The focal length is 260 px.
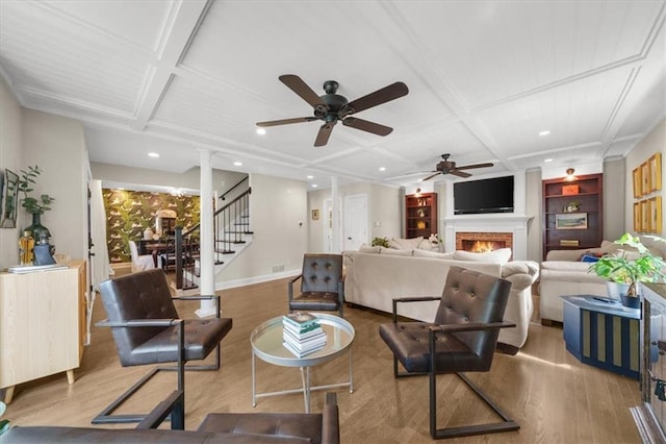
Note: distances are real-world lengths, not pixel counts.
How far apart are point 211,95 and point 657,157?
505cm

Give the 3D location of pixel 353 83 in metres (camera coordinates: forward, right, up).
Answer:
(2.35, 0.18, 1.22)

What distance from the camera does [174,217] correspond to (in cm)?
865

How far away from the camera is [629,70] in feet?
7.12

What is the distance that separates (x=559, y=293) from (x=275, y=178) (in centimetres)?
550

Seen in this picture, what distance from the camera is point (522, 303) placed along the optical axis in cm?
256

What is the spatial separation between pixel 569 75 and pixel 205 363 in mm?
4158

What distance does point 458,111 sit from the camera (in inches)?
115

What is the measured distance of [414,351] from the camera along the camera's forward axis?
172 cm

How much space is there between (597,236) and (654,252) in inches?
101

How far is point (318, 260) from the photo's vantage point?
3516 mm

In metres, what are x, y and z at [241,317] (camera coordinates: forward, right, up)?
(3.70, -1.27, -1.33)

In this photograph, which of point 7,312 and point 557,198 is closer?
point 7,312

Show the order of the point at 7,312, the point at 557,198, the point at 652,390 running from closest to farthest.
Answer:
1. the point at 652,390
2. the point at 7,312
3. the point at 557,198

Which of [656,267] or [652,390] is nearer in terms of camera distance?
[652,390]

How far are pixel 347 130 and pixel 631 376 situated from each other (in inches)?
142

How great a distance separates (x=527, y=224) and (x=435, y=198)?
2258 millimetres

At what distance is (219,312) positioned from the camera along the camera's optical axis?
96.8 inches

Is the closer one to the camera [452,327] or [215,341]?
[452,327]

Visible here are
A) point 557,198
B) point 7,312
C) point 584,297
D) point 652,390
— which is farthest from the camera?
point 557,198

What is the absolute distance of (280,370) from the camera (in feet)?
7.84

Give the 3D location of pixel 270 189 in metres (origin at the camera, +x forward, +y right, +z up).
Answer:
(6.26, -1.49, 0.77)

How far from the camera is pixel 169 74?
7.08 ft
